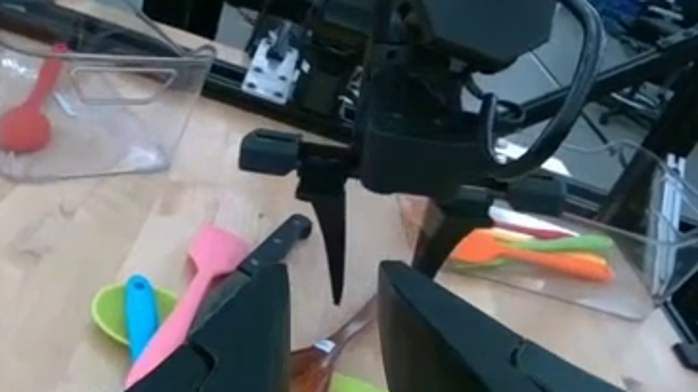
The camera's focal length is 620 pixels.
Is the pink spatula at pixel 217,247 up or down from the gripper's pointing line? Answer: Down
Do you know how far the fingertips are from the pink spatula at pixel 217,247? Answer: About 33.6 centimeters
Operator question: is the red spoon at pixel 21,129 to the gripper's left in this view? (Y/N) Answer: Y
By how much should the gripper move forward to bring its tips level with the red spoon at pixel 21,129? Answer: About 31.3 centimeters
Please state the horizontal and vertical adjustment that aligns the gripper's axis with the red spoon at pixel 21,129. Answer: 18.2 centimeters to the left, then 6.0 centimeters down
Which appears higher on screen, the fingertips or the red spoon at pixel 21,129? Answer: The red spoon at pixel 21,129
